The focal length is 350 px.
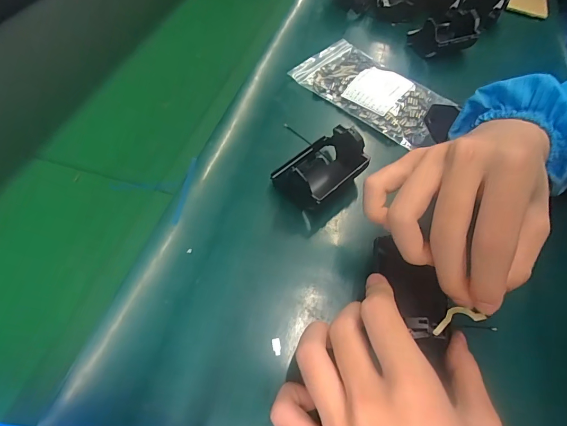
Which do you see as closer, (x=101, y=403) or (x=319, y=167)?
(x=101, y=403)

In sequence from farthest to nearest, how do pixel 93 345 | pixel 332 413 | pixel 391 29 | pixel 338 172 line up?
1. pixel 391 29
2. pixel 338 172
3. pixel 93 345
4. pixel 332 413

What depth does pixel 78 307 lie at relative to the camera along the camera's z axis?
24.8 centimetres

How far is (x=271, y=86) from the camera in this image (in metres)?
0.360

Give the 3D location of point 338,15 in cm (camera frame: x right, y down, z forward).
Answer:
(7.2, -25.4, 44.6)

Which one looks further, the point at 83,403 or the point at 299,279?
the point at 299,279

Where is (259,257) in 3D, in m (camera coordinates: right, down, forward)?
(-0.017, 0.032, 0.261)

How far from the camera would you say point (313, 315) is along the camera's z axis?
242 mm

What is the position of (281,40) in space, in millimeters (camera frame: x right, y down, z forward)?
(-1, -195, 396)

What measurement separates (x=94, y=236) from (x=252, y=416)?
7.16 inches

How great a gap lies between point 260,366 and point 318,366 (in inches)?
2.21

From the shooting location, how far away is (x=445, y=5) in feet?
1.381

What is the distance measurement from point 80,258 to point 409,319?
24.1cm

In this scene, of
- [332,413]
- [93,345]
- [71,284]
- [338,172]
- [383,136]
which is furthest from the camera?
[383,136]

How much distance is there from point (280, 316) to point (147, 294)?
0.091 metres

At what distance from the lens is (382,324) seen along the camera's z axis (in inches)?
6.96

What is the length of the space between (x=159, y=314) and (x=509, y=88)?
0.296 metres

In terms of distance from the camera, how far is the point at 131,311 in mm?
234

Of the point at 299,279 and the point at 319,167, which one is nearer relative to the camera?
the point at 299,279

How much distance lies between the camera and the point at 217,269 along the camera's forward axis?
10.06 inches

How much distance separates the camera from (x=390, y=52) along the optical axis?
1.347ft

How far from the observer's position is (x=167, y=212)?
0.925ft

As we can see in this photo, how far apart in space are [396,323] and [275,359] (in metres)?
0.088
